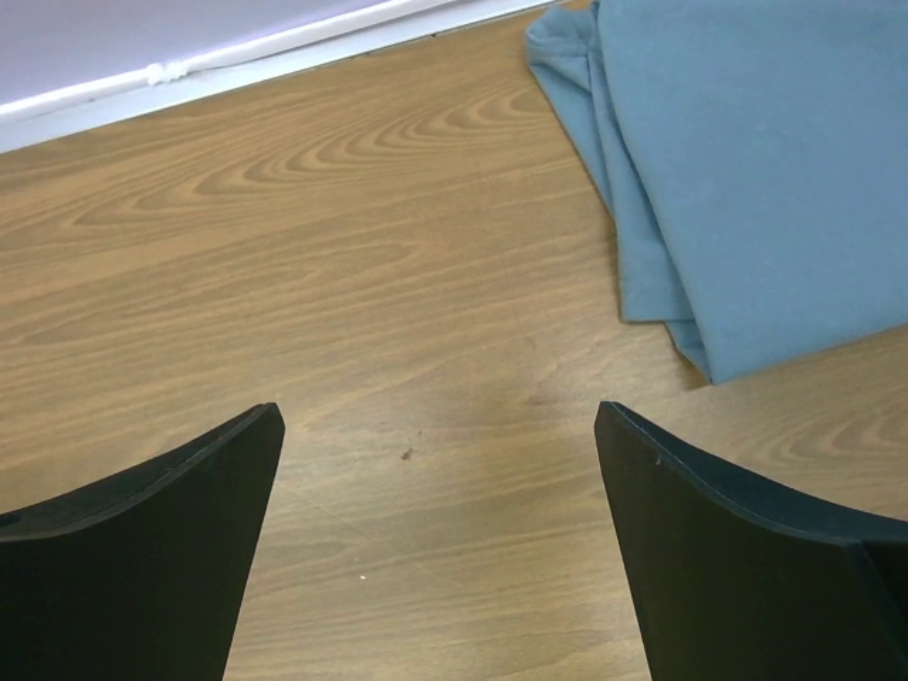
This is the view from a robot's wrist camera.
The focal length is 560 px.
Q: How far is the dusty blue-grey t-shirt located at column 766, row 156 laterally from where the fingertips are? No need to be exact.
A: 17 centimeters right
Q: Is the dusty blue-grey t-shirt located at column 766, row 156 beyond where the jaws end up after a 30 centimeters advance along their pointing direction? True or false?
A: false
